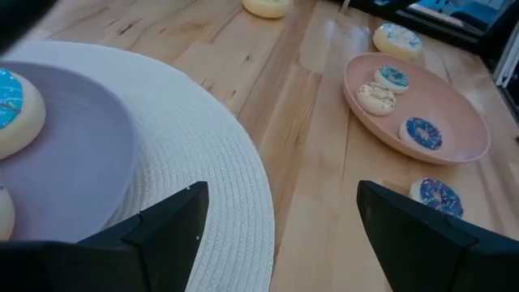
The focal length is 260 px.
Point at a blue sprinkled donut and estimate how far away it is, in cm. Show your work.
Location: (420, 130)
Edges: (401, 125), (442, 139)
Size in pixels = sqrt((442 - 401)^2 + (139 - 125)^2) = 43 px
Real size ≈ 4.9 cm
Depth = focal length * real size / size in pixels = 260 * 4.9 / 43 = 29.6 cm
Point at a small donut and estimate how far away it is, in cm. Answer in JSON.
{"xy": [431, 193], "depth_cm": 24.8}
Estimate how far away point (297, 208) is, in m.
0.223
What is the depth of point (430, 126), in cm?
30.6
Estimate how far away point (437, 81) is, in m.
0.379
